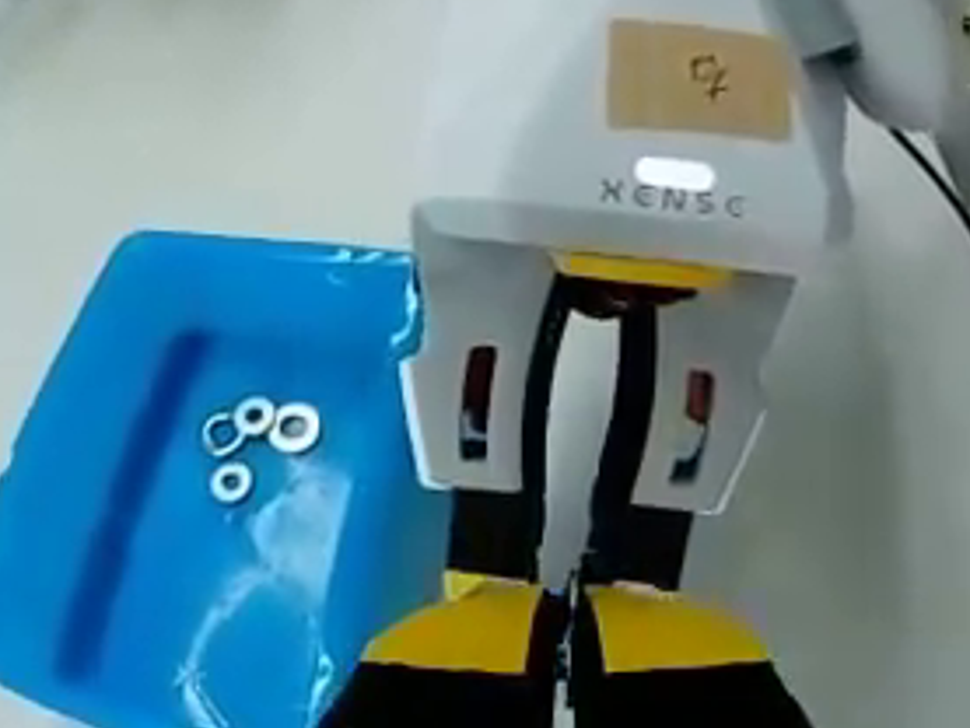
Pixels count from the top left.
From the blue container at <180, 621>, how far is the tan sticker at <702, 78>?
222 mm
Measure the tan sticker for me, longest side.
25 mm
